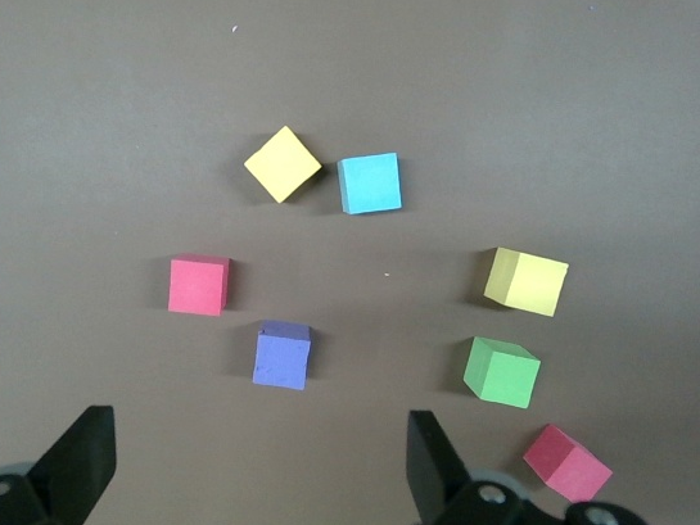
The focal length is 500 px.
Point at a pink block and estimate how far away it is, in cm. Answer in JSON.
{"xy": [559, 460], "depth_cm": 59.9}
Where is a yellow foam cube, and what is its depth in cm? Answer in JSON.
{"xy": [284, 164], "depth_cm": 54.7}
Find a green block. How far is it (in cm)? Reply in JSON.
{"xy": [501, 371], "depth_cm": 57.8}
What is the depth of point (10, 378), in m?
0.63
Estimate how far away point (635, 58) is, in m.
0.59
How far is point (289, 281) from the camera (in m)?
0.62
